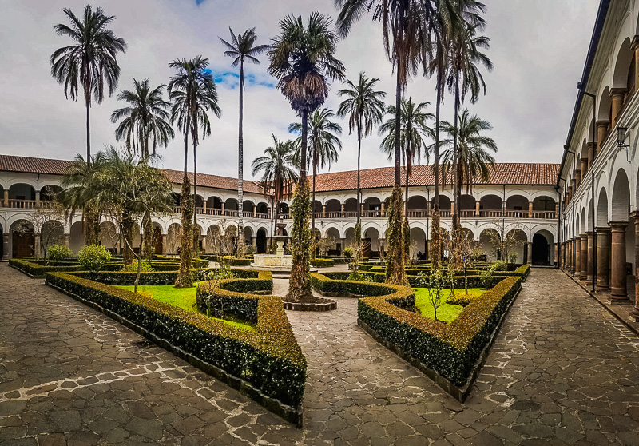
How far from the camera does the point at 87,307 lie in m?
11.2

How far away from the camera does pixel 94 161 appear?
23.2 m

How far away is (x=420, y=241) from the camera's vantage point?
39.6 metres

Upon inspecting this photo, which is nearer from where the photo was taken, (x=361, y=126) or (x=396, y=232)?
(x=396, y=232)

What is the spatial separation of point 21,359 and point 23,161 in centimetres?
3247

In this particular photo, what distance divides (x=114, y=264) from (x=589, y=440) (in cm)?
1982

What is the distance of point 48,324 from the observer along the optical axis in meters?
8.96

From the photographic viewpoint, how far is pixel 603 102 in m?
13.6

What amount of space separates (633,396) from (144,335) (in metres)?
8.16

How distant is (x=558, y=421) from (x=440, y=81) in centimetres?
1679

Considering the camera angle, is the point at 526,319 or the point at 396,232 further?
the point at 396,232

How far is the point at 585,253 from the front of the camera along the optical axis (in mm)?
21125

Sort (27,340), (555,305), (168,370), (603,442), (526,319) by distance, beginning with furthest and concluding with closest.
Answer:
(555,305) → (526,319) → (27,340) → (168,370) → (603,442)

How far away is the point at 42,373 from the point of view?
5.90 metres

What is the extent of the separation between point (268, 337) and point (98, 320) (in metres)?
5.48

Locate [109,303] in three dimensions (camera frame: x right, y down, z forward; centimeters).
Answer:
(-519, 198, 1024)

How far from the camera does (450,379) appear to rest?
226 inches

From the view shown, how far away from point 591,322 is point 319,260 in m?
19.9

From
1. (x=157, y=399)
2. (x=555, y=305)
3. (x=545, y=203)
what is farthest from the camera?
(x=545, y=203)

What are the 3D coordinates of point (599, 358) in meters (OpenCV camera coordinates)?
(4.87, 2.35, 7.22)

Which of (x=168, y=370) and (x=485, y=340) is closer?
(x=168, y=370)

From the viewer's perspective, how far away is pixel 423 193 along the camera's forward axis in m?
37.4

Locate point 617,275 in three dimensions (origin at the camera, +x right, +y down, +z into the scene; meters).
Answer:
(8.91, 1.56, 12.41)
